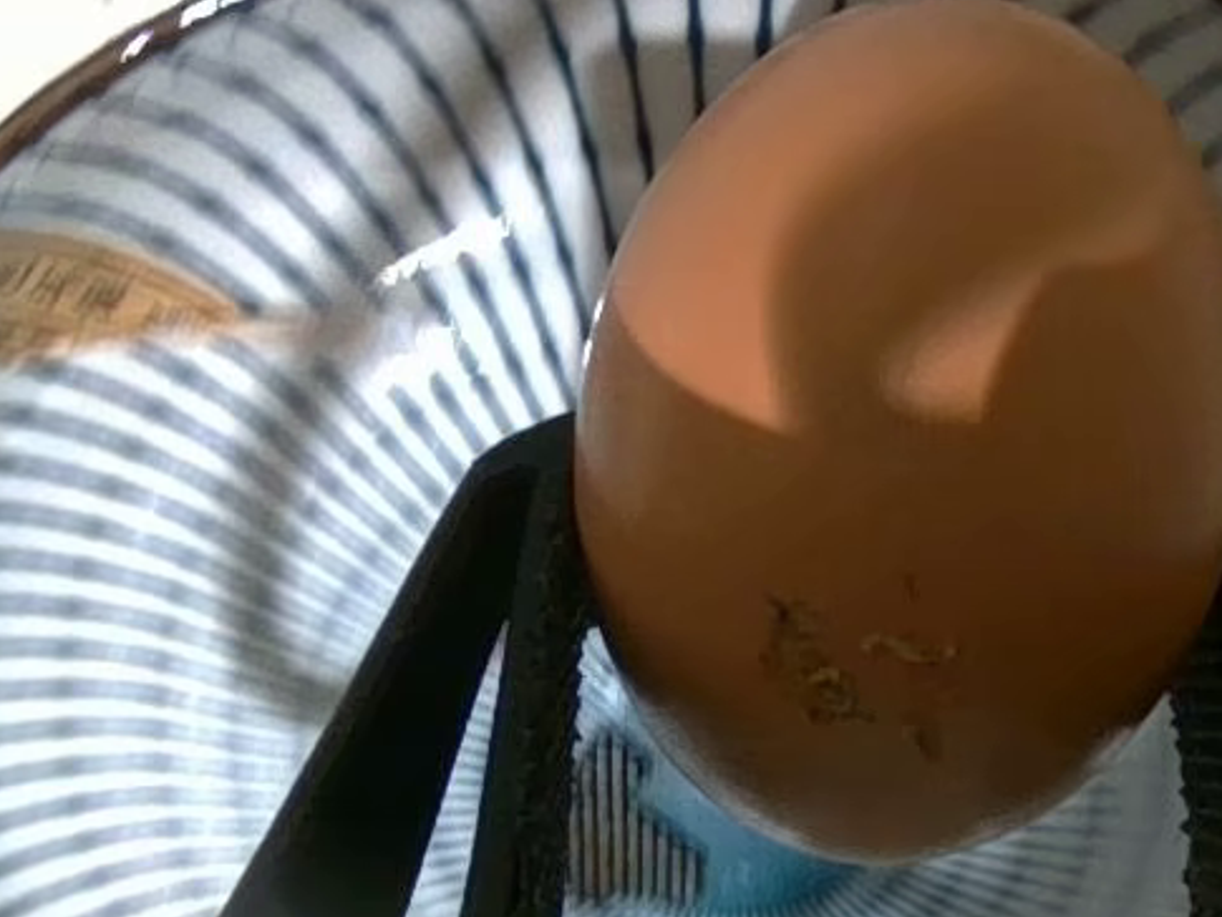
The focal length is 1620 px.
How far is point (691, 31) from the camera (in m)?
0.135
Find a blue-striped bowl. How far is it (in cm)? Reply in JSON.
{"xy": [114, 666], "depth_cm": 16.3}
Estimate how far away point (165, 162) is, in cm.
13.1
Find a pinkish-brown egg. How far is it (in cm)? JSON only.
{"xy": [908, 414], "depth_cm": 9.3}
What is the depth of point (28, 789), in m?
0.166
